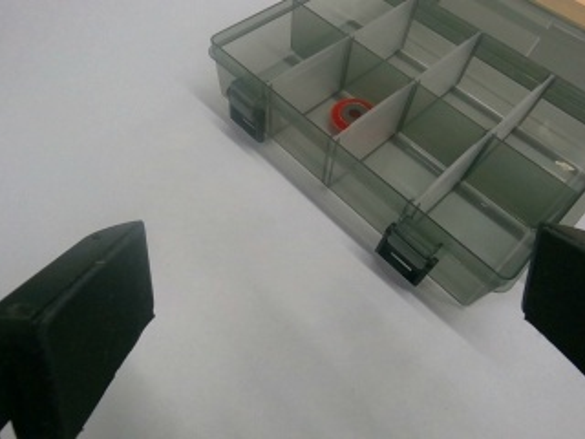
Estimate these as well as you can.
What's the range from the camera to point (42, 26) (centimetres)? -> About 28.2 cm.
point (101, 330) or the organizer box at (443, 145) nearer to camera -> It's point (101, 330).
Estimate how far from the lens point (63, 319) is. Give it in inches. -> Estimated at 2.5 in.
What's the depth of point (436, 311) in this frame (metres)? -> 0.192 m or so.
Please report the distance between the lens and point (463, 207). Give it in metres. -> 0.220 m, roughly.
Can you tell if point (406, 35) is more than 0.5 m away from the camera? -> no
